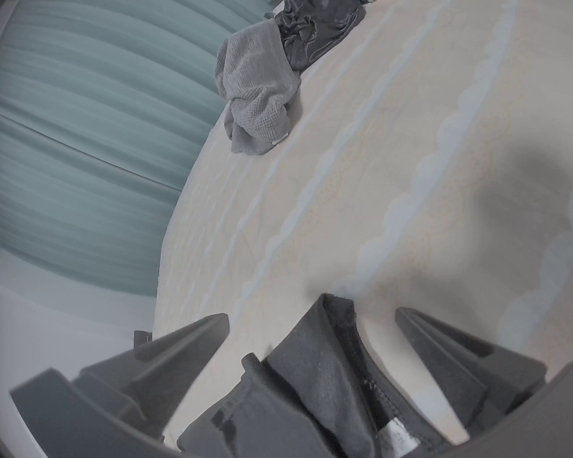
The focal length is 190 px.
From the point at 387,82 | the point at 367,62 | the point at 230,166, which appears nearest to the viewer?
the point at 387,82

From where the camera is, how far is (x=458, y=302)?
58mm

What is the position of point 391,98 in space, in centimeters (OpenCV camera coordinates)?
(7.6, -9.7, 10.8)

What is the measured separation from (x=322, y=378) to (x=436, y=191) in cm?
11.8

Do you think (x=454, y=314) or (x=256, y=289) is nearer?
(x=454, y=314)

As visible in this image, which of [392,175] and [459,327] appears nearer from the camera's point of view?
[459,327]

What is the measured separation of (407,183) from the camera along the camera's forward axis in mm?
89

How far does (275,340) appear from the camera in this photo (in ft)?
0.451

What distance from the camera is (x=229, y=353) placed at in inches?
7.38

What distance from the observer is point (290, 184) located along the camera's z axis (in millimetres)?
176

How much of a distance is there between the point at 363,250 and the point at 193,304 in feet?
1.088

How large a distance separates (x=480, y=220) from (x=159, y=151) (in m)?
1.605

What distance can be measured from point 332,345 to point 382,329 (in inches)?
1.06

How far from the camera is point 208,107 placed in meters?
1.112

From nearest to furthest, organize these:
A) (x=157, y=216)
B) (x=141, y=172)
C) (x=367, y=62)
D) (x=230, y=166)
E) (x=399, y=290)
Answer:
(x=399, y=290) → (x=367, y=62) → (x=230, y=166) → (x=141, y=172) → (x=157, y=216)

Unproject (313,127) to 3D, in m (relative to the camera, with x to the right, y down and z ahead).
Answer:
(0.026, -0.102, 0.174)

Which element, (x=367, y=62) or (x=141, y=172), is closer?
(x=367, y=62)

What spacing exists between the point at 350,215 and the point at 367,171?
0.104 feet

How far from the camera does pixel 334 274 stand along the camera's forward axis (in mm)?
113

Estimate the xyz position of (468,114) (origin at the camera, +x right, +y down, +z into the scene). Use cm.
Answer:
(9.9, -6.3, 6.4)

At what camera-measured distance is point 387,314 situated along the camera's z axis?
0.270 feet

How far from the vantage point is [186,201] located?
74.1cm

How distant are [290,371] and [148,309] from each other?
2.739 metres
